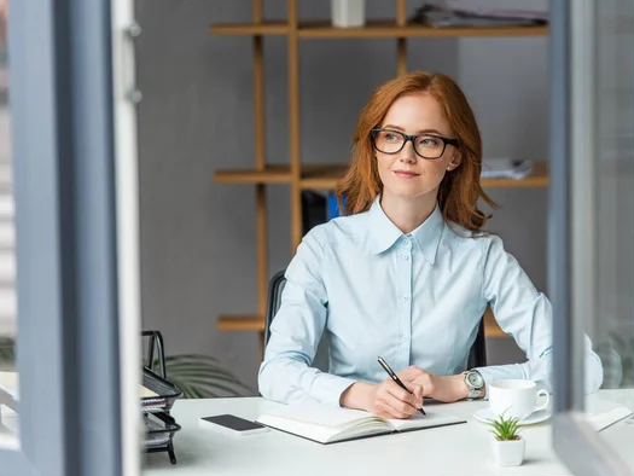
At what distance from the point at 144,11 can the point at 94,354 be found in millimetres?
4091

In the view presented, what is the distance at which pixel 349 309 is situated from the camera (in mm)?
3614

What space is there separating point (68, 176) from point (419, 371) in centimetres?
150

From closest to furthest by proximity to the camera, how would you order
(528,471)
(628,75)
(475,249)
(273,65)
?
1. (628,75)
2. (528,471)
3. (475,249)
4. (273,65)

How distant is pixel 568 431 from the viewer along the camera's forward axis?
6.92 ft

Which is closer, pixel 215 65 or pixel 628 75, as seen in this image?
pixel 628 75

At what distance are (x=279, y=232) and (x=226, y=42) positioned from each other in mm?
775

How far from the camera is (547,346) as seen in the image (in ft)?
11.6

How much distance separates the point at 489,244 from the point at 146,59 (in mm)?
2441

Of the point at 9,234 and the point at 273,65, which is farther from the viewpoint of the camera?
the point at 273,65

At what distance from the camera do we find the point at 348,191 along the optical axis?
4.01 m

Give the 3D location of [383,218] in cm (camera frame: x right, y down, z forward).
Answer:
(16, -5, 372)

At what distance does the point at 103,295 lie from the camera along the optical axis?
1867 millimetres

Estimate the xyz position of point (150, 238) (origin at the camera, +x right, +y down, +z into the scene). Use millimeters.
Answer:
(-654, 2, 5970)

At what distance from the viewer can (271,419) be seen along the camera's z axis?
3011mm

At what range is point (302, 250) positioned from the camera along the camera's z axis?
372cm

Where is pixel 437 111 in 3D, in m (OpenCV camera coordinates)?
(0.29, -0.31, 3.70)

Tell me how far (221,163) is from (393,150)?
242 cm

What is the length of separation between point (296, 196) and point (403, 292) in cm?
163

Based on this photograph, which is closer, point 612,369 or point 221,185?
point 612,369

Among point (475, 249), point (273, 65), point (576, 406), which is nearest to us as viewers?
point (576, 406)

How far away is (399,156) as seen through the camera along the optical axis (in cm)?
359

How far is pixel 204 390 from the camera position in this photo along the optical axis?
5.77 meters
